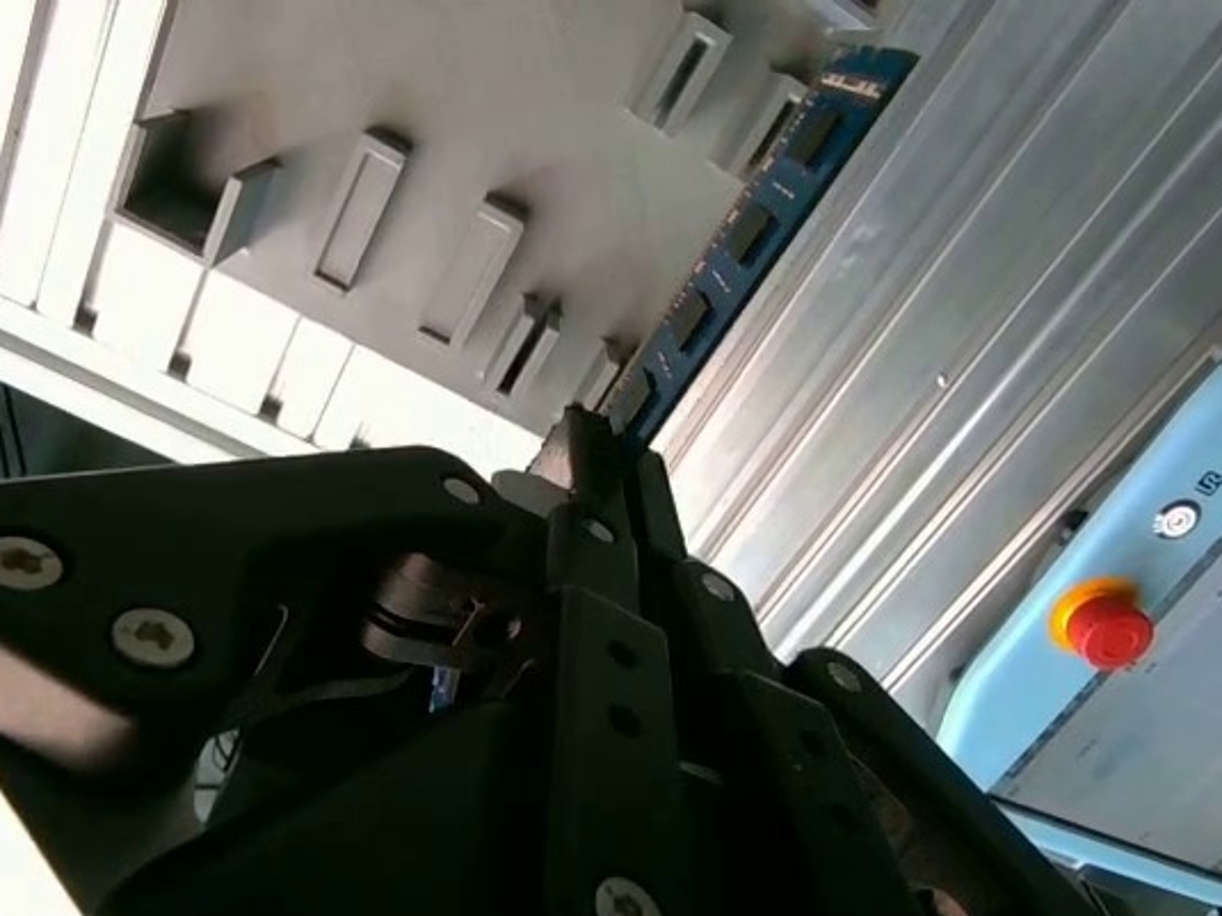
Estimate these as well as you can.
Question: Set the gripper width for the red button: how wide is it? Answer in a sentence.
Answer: The estimated width of the red button is 30mm.

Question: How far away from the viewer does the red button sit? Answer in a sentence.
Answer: From where the picture was taken, the red button is about 355mm away.

